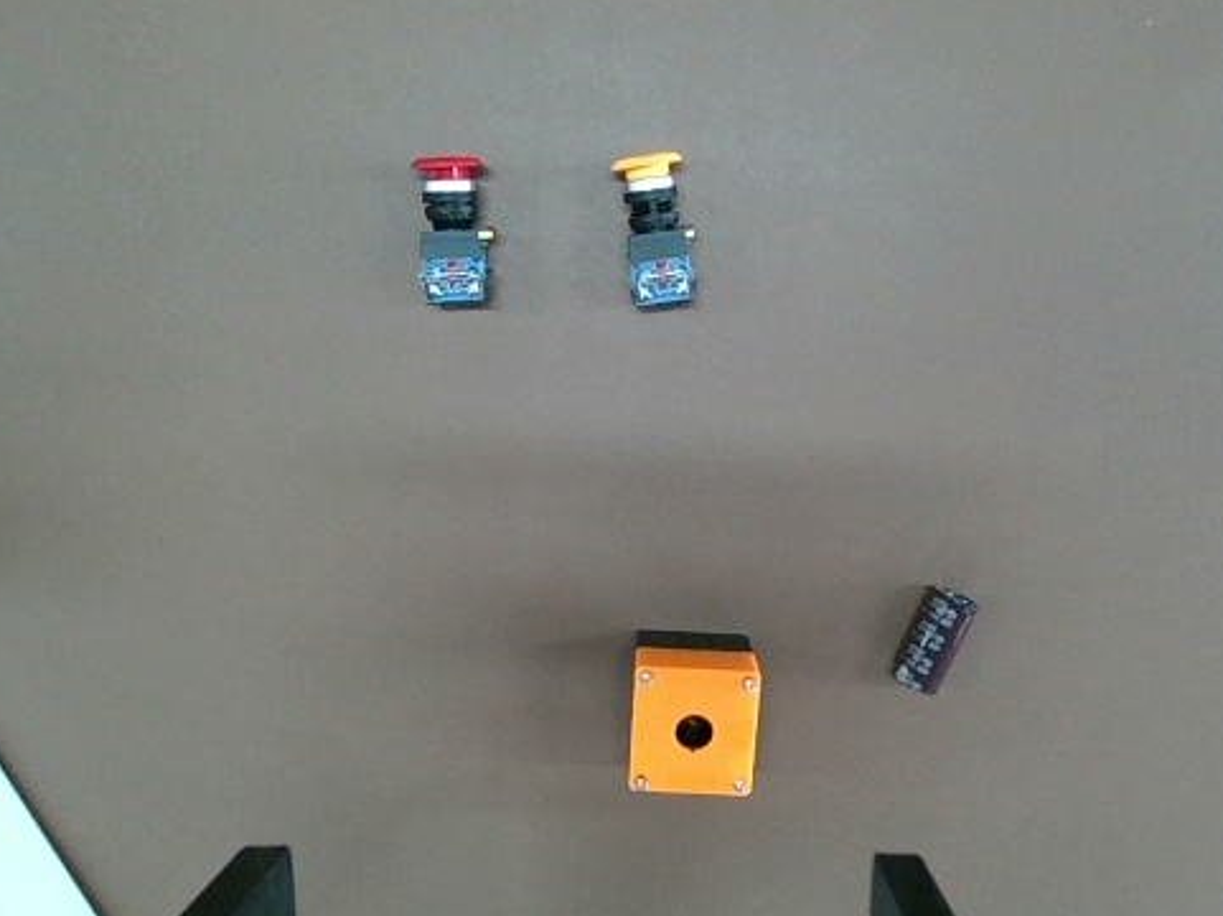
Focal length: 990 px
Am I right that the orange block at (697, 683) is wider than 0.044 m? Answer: Yep
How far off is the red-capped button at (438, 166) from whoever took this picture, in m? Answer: 0.522
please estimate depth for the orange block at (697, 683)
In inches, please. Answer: 22.0
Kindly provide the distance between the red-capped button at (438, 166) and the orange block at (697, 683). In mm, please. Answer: 315
